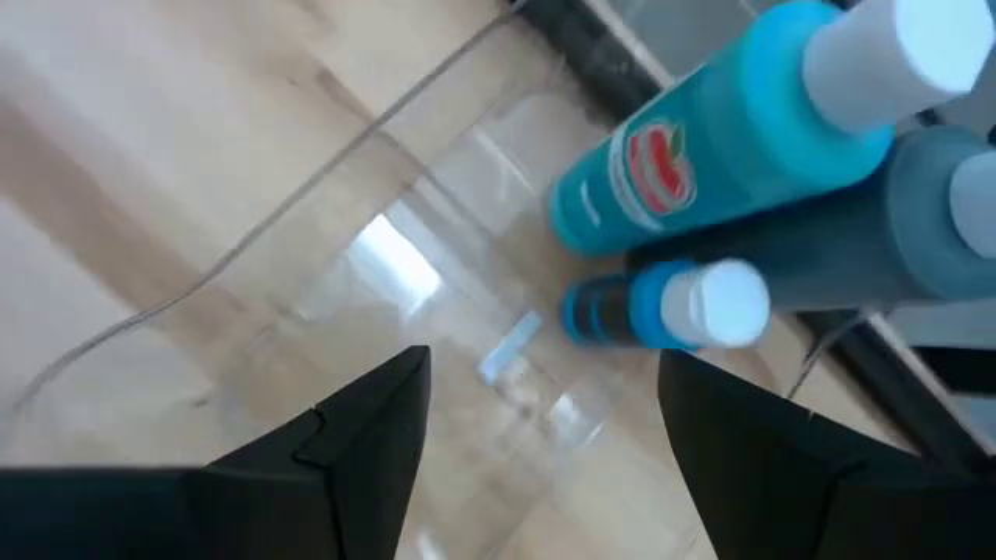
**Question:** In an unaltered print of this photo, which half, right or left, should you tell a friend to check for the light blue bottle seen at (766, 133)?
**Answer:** right

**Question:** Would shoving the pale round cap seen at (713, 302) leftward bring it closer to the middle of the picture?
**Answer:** yes

